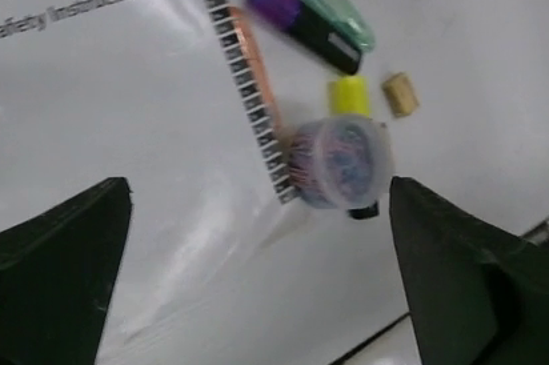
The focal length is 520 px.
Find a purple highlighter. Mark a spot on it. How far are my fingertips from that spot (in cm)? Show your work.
Where the fingertips would meet: pixel (256, 188), depth ≈ 14.9 cm
Purple highlighter: pixel (275, 3), depth ≈ 34.5 cm
Ahead = object depth - fingertip depth = 34.5 - 14.9 = 19.6 cm
Right of the fingertips ≈ 0.5 cm
Down from the fingertips ≈ -10.1 cm
Straight-line distance = √(ahead² + right² + down²) = √(19.6² + 0.5² + (-10.1)²) = 22.1 cm
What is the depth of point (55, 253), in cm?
10.2
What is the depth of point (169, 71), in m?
0.289
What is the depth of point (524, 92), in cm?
59.7
